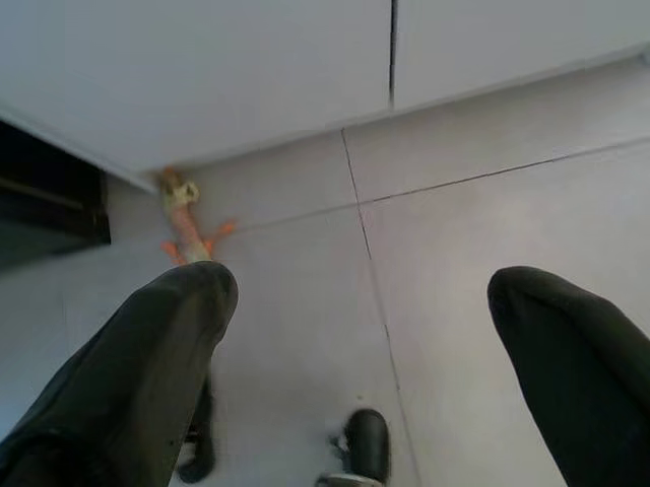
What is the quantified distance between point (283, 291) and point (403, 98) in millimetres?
354

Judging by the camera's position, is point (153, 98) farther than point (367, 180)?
No

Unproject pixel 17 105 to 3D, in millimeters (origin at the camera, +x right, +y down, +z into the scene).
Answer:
(-315, -137, 419)

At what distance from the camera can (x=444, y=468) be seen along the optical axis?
60.9cm

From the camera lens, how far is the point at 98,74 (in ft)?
1.29

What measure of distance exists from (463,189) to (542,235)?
144 millimetres

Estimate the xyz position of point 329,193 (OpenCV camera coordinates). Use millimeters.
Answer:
(7, -78, 706)

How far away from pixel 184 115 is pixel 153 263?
32.8 centimetres

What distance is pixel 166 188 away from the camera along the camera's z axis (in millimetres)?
703

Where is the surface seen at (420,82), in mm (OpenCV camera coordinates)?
(120, -197, 516)

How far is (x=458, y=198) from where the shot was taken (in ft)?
2.23

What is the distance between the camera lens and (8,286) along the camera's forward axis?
2.543 ft

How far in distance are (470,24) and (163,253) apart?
58.6 cm

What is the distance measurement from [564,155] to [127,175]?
0.71 metres

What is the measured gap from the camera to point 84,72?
389 mm

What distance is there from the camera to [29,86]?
39.5cm

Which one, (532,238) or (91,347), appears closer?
(91,347)

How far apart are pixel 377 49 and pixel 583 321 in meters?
0.42

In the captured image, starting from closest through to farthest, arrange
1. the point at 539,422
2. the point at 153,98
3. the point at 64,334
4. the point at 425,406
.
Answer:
the point at 539,422 → the point at 153,98 → the point at 425,406 → the point at 64,334

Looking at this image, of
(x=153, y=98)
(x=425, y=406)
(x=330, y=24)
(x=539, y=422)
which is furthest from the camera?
(x=425, y=406)

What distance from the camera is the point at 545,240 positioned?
0.65 m

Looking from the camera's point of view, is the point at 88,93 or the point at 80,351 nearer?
the point at 80,351

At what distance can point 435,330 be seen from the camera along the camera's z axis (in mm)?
645
